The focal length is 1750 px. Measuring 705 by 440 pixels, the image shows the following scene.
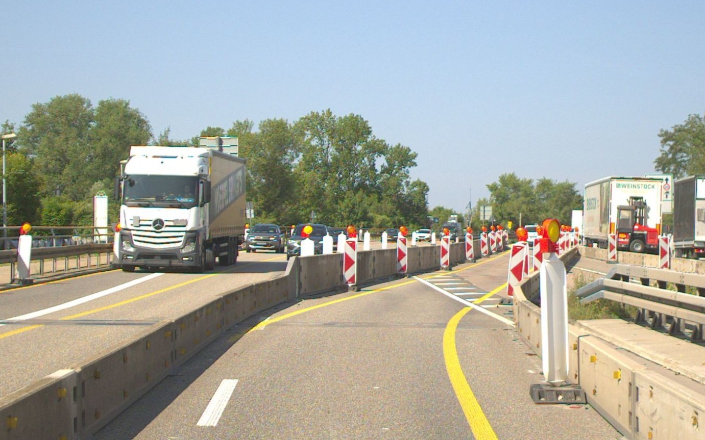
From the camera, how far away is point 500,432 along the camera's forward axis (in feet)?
41.5

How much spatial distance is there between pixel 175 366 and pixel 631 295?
10866 millimetres

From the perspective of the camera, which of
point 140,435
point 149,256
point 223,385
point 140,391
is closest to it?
point 140,435

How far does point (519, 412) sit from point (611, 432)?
139 cm

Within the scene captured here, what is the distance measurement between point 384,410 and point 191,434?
2174mm

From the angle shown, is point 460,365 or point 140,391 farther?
point 460,365

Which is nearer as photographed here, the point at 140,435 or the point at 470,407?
the point at 140,435

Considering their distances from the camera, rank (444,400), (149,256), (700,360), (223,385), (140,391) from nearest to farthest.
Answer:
(140,391) < (444,400) < (223,385) < (700,360) < (149,256)

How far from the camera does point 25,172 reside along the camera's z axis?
6102 cm

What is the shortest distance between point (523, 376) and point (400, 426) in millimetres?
4396

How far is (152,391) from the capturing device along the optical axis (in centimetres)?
1457

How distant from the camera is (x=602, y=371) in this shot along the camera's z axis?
1455cm

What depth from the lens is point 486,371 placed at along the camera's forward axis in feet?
58.5

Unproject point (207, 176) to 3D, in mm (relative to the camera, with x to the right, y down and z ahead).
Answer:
(-4638, -1371, 56030)

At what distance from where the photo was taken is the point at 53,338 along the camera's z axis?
72.8 feet

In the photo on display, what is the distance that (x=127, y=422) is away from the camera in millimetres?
13063

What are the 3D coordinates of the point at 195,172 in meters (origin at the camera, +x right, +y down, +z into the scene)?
(-4.84, -1.48, 54.09)

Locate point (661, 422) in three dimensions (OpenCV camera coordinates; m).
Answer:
(1.98, 1.29, 11.19)

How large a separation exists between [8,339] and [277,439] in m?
10.4

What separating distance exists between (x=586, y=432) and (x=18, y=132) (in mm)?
58167

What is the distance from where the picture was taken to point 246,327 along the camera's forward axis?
2475 cm

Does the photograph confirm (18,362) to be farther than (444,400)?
Yes

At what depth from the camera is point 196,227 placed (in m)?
53.8
